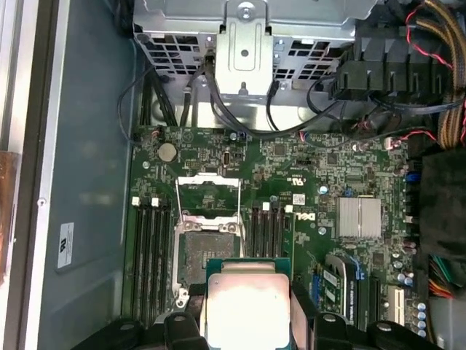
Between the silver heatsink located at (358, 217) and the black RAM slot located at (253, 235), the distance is 0.112m.
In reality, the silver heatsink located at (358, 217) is 0.046m wide.
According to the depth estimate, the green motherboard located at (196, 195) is 0.314m from the camera.
